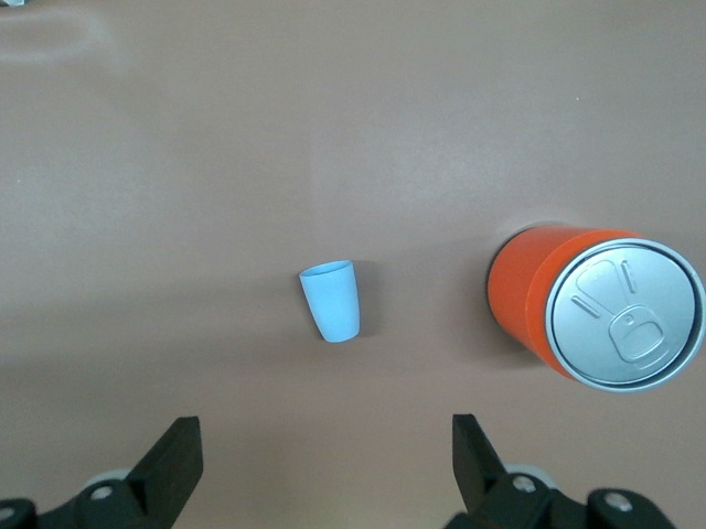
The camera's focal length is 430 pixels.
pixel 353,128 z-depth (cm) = 62.9
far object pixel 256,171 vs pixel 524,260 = pixel 256,171
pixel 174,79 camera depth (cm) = 63.4
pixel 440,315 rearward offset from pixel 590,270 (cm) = 22.4
